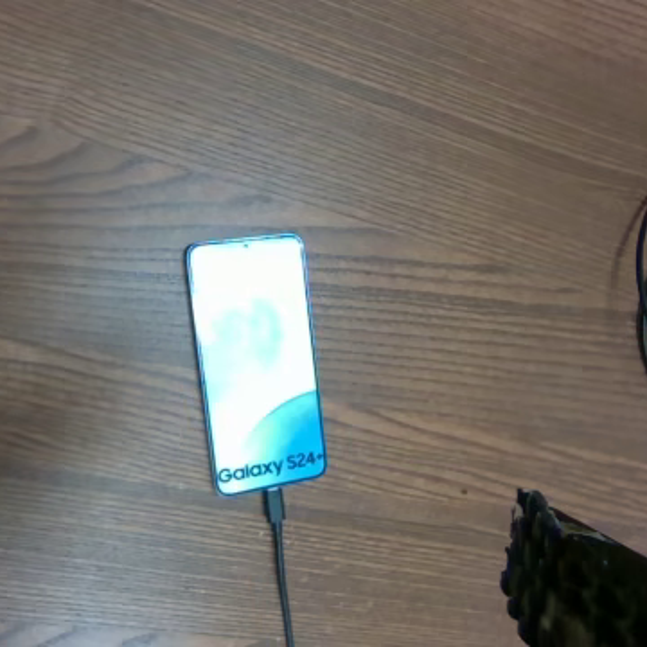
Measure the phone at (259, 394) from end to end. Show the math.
Actual size ≈ 15.5 cm
Edge pixels: (243, 239), (269, 486)
Size in pixels = sqrt((269 - 243)^2 + (486 - 239)^2) = 248 px
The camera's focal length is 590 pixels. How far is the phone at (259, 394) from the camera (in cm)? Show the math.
Depth = focal length * actual size / size in pixels = 590 * 15.5 / 248 = 36.9 cm
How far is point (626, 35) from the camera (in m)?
0.450
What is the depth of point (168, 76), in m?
0.353
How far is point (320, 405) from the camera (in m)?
0.386
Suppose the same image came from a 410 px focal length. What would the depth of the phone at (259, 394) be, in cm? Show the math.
Depth = focal length * actual size / size in pixels = 410 * 15.5 / 248 = 25.6 cm
